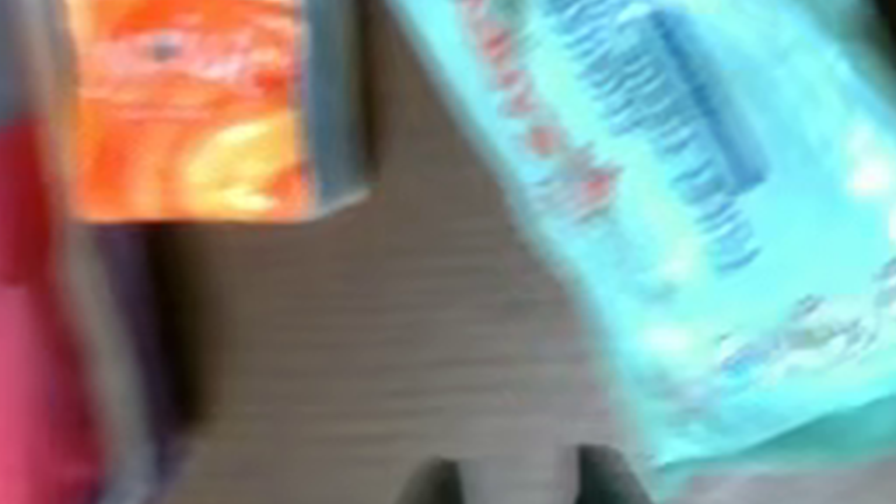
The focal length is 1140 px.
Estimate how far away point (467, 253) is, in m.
0.227
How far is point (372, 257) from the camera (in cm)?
23.4
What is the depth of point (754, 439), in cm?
18.5
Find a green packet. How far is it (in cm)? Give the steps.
Location: (834, 316)
Opposite edges: (532, 243), (888, 55)
Span in the image = √((888 − 532)² + (243 − 55)²) = 403 px
Physical span ≈ 6.2 cm
Distance = focal length × physical span ÷ span in the image = 1140 × 6.2 ÷ 403 = 17.5 cm
